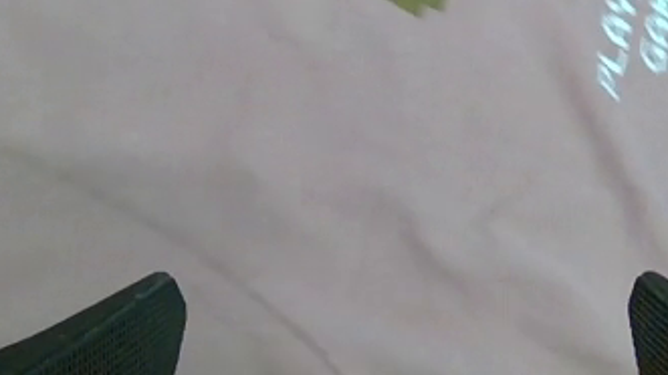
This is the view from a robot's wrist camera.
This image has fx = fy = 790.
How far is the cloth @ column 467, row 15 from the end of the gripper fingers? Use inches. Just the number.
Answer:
6.8
